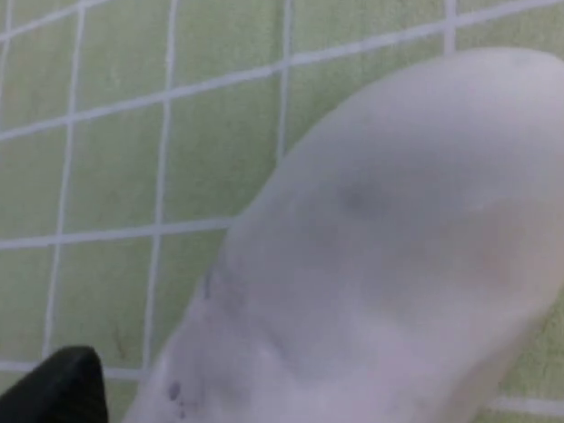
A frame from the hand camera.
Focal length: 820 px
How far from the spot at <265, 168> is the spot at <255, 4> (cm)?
5.1 centimeters
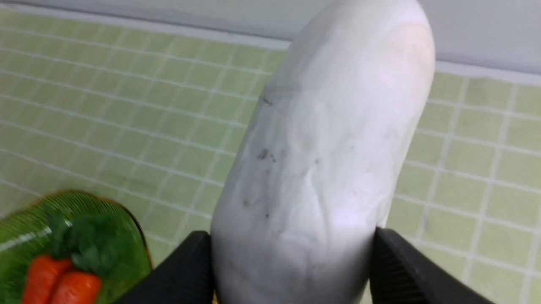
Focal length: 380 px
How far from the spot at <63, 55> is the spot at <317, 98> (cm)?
61.8 centimeters
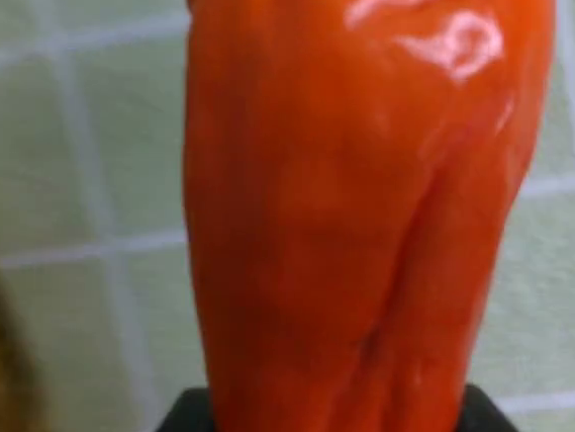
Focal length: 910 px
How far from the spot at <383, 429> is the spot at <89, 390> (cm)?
13.3 centimeters
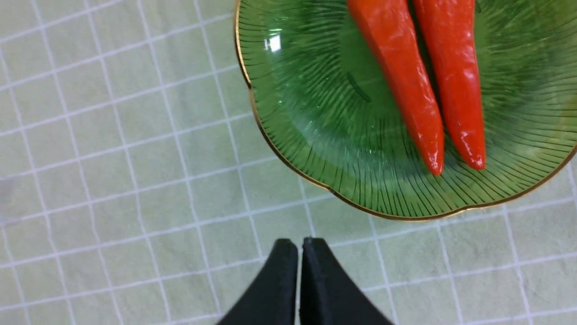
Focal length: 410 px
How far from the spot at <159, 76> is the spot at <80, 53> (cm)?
7.6 centimeters
